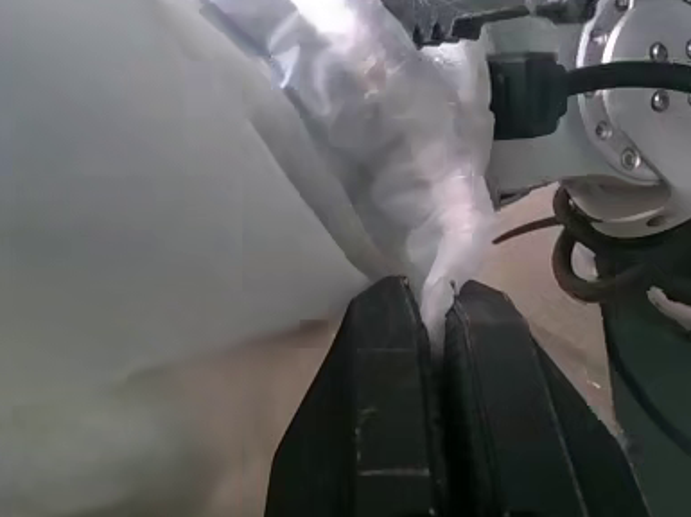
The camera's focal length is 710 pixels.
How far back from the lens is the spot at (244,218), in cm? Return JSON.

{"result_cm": 8.3}

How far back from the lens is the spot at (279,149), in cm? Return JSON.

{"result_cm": 8.8}

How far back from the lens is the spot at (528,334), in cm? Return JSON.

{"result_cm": 7.6}

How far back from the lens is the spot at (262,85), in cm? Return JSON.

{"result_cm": 8.9}

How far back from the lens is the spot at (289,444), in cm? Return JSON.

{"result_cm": 6.8}

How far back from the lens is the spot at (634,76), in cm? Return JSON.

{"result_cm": 16.6}

